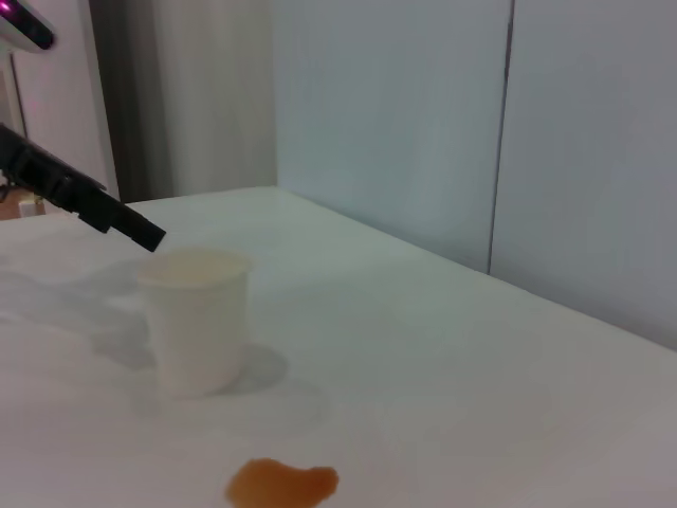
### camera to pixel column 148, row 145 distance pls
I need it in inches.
69.1 in.

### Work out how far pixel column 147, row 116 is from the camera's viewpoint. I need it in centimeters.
Pixel column 147, row 116 sits about 171.8 cm away.

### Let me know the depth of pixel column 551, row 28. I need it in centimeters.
Close to 54.8 cm.

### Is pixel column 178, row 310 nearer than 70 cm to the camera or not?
yes

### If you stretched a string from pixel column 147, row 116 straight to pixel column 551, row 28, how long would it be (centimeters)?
I get 137.6 cm.

